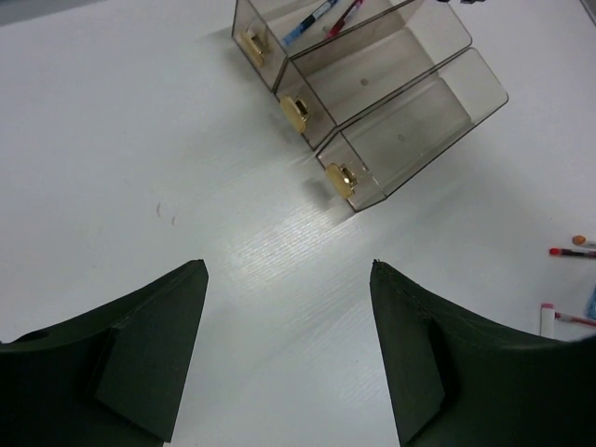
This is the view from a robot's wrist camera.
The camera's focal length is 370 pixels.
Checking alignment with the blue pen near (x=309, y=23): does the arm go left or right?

right

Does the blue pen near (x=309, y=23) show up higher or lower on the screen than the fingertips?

higher

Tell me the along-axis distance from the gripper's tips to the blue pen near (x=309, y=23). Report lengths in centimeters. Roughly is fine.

about 37 cm

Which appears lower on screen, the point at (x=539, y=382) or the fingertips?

the point at (x=539, y=382)

